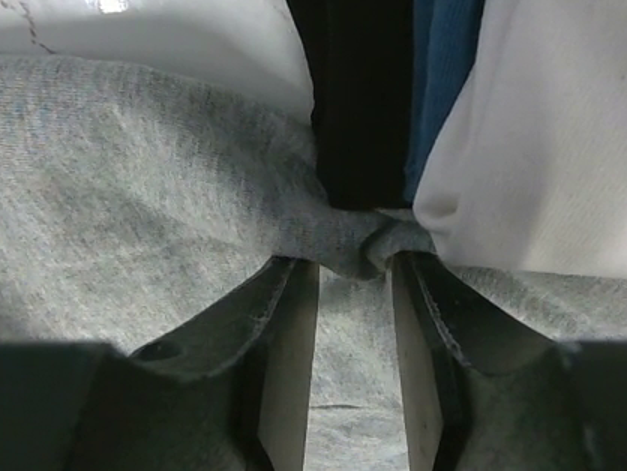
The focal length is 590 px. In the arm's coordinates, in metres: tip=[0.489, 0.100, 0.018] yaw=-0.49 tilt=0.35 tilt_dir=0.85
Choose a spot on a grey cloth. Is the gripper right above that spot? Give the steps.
Grey cloth: pixel (71, 198)
Spot straight below the gripper: (352, 236)
Error right in the picture ≈ -0.063 m
Error up in the picture ≈ 0.018 m
Picture right, in the arm's axes = (cos(yaw), sin(yaw)) = (cos(-0.49), sin(-0.49)) = (0.882, -0.471)
Picture up, in the arm's axes = (-sin(yaw), cos(yaw)) = (0.471, 0.882)
Move = error right × picture right + error up × picture up = -0.063 × (0.882, -0.471) + 0.018 × (0.471, 0.882) = (-0.047, 0.046) m
Target = tip + move = (0.489, 0.100) + (-0.047, 0.046) = (0.442, 0.146) m
Length of the move = √((-0.047)² + 0.046²) = 0.066 m
Lined up (within 0.02 m)? 0.066 ≥ 0.02, so no
